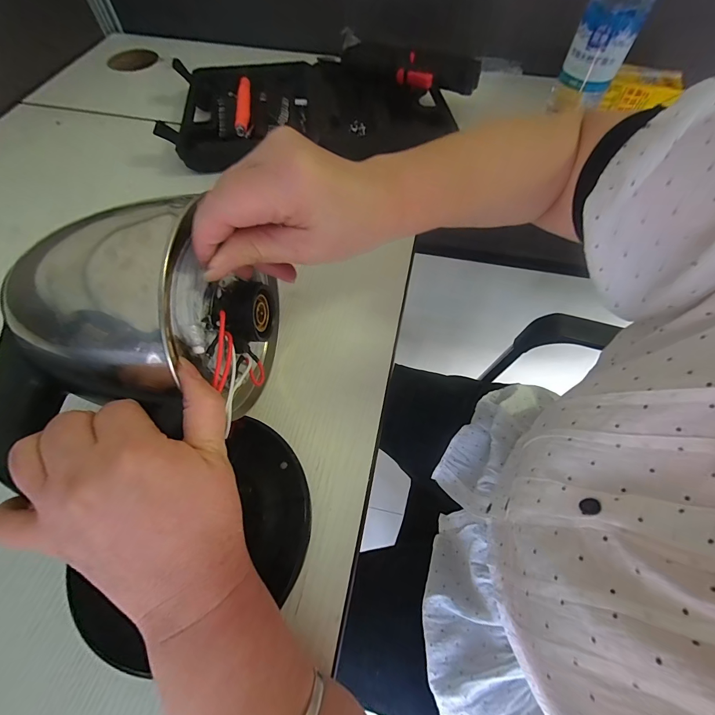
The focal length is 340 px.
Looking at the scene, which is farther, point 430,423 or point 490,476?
point 430,423

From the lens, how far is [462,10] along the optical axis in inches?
19.77

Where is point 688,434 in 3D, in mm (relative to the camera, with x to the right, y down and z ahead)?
(171, 40, 175)

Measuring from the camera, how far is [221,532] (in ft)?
0.530

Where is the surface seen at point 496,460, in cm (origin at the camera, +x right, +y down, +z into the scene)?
(16.9, 12.5, 41.4)

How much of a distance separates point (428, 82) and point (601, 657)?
554mm

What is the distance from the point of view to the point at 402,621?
1.319 feet

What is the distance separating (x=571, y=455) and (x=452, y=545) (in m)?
0.284

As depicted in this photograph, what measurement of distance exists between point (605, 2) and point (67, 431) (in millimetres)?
602

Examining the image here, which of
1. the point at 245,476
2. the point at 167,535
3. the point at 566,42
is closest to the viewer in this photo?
the point at 167,535

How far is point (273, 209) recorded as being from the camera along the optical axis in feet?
0.511

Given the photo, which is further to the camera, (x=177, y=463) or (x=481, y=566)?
(x=481, y=566)

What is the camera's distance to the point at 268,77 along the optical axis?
1.618 feet

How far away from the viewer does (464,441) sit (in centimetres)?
47.2

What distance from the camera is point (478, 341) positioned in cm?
70.7

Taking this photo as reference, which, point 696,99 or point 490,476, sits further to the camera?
point 490,476

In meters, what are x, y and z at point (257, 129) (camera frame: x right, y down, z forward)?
(-0.127, -0.289, 0.434)

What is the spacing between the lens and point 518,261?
1.751 feet

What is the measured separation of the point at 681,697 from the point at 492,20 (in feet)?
2.449

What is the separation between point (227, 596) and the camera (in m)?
0.152

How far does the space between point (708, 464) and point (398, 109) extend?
1.591ft

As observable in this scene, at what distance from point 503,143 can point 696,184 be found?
118 mm

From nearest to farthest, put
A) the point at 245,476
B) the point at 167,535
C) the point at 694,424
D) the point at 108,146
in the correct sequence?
1. the point at 167,535
2. the point at 694,424
3. the point at 245,476
4. the point at 108,146
